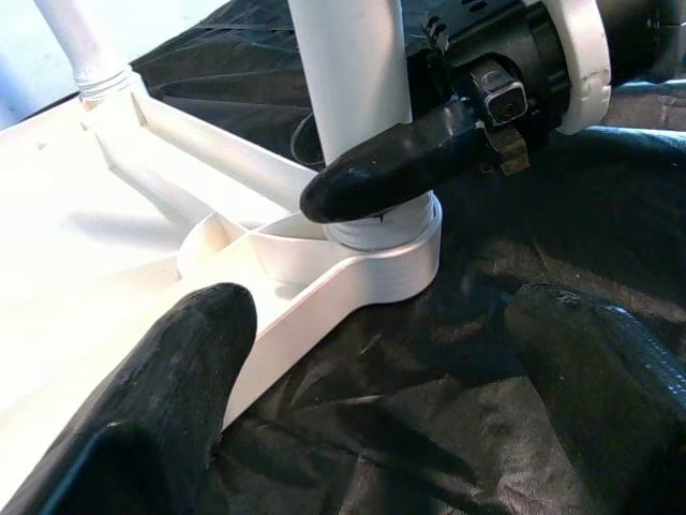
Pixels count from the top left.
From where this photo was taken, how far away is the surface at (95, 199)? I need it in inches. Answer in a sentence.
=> From where the picture was taken, the surface at (95, 199) is about 10.7 in away.
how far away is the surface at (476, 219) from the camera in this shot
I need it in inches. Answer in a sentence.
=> The surface at (476, 219) lies at roughly 8.1 in from the camera.
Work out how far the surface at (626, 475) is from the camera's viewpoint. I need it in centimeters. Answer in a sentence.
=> The estimated depth of the surface at (626, 475) from the camera is 6.4 cm.
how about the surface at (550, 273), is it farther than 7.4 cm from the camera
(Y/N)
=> Y
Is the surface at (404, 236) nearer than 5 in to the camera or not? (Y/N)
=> N
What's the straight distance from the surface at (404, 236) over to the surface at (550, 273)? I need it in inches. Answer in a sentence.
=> The 3D distance between the surface at (404, 236) and the surface at (550, 273) comes to 2.5 in.
